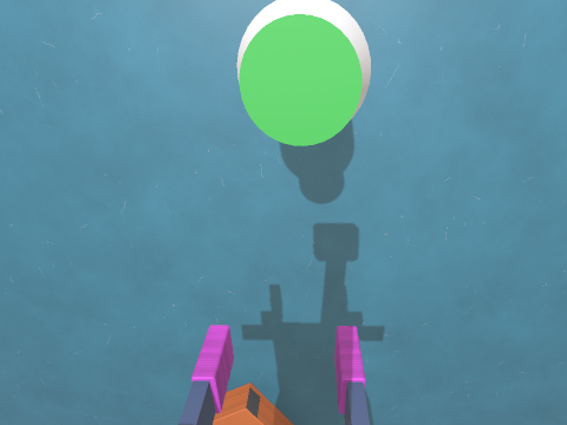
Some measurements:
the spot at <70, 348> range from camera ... 0.345 m
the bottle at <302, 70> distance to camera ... 0.078 m
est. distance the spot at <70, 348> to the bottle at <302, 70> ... 0.385 m
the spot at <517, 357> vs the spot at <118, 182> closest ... the spot at <118, 182>
